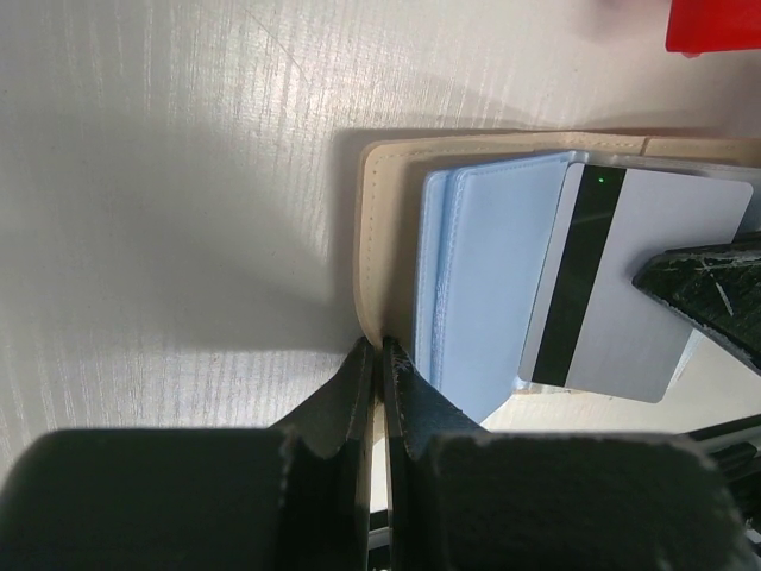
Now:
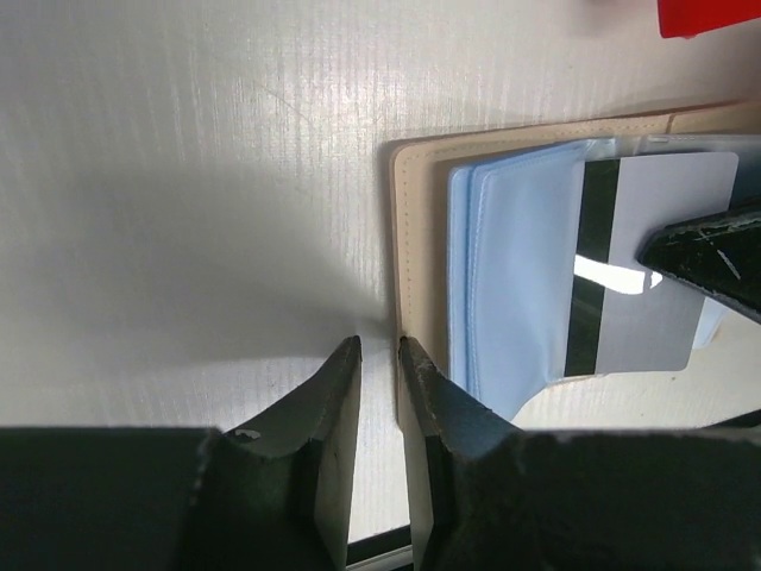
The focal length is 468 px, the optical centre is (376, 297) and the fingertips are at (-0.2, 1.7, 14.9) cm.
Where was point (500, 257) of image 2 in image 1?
[474, 259]
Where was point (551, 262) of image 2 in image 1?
[527, 271]
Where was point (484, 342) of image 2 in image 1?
[451, 344]
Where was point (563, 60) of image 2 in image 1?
[569, 60]
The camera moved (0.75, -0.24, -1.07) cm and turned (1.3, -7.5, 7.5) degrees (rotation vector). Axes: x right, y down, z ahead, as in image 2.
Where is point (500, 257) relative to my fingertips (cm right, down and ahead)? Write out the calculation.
Same point in image 1: (474, 259)
Lens distortion: small
Corrected for the turn = (474, 259) rotated by (-1.3, 7.5, -7.5) degrees = (534, 251)
Disparity in x = 534 - 500 = 34 px
Pixels from centre = 534 - 376 = 158 px
Depth = (focal length × move right - pixels from centre × move ahead) / disparity = (468 × 0.75 - 158 × (-1.07)) / 34 = (351 - (-169.06)) / 34 = 520.06 / 34 = 15.3 cm
Right of the camera = (x - centre x) × depth / focal length = (500 - 376) × 15.3 / 468 = 4.1 cm
Down from the camera = (y - centre y) × depth / focal length = (257 - 297) × 15.3 / 468 = -1.3 cm
From the fingertips = (right, down, depth) - fingertips = (4.1, -1.3, 15.3) - (-0.2, 1.7, 14.9) = (4.3, -3.0, 0.4) cm
Between the fingers? no
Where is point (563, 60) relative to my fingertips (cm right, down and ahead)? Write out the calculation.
Same point in image 1: (569, 60)
Lens distortion: small
Corrected for the turn = (569, 60) rotated by (-1.3, 7.5, -7.5) degrees = (607, 31)
Disparity in x = 607 - 563 = 44 px
Pixels from centre = 607 - 376 = 231 px
Depth = (focal length × move right - pixels from centre × move ahead) / disparity = (468 × 0.75 - 231 × (-1.07)) / 44 = (351 - (-247.17)) / 44 = 598.17 / 44 = 13.6 cm
Right of the camera ≈ 5.6 cm
Down from the camera ≈ -7.1 cm
From the fingertips = (right, down, depth) - fingertips = (5.6, -7.1, 13.6) - (-0.2, 1.7, 14.9) = (5.8, -8.8, -1.3) cm
Between the fingers? no
